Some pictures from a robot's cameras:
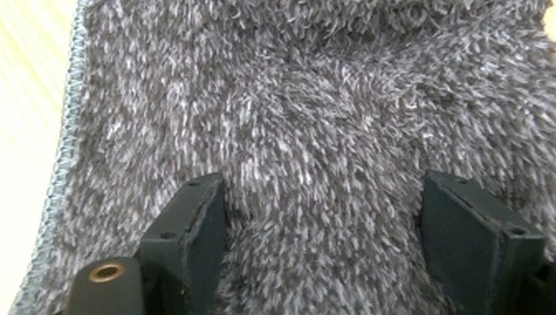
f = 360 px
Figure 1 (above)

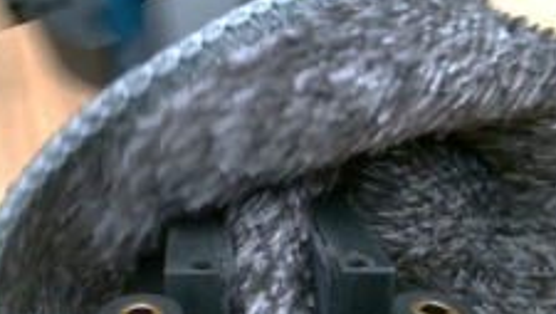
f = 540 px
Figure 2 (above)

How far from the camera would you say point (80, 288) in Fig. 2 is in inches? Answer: 3.0 inches
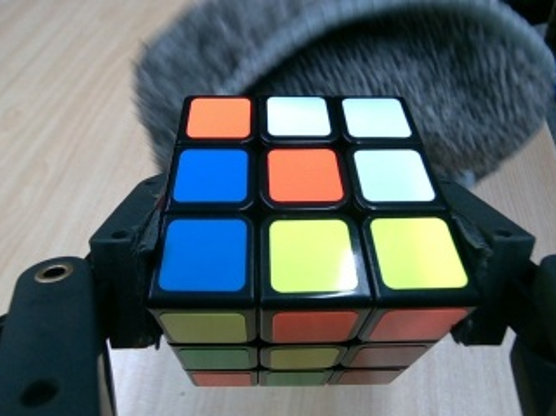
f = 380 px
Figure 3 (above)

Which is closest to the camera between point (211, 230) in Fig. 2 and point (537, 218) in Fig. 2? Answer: Point (211, 230) in Fig. 2
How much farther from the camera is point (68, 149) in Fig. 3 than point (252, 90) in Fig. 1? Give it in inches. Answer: 6.9 inches
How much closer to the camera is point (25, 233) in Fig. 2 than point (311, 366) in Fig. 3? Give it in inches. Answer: 1.0 inches
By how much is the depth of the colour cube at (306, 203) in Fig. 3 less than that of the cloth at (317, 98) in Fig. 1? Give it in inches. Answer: 1.3 inches
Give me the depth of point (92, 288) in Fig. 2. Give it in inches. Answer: 3.0 inches
